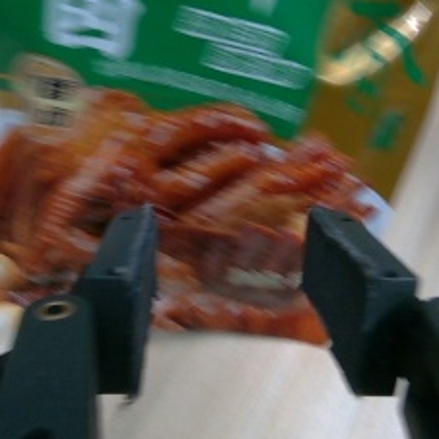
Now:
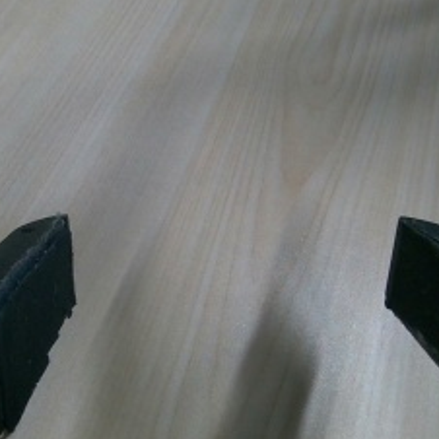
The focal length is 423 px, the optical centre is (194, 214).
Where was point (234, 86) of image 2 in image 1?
hidden
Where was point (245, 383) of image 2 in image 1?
out of view
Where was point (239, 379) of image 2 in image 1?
out of view
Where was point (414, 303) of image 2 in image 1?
on the gripper
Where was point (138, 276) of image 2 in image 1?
out of view
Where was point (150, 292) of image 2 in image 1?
out of view
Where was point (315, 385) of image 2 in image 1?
out of view
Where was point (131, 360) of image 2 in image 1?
out of view
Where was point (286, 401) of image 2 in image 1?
out of view
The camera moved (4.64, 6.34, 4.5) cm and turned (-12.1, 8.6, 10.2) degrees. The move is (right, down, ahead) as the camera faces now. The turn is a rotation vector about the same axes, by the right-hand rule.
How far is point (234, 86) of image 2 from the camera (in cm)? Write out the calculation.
Match in image 1: hidden, so can't triangulate
Depth by eye ≈ 16.4 cm
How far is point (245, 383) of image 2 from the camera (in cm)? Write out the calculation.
Match in image 1: out of view, so can't triangulate
Depth by eye ≈ 11.9 cm
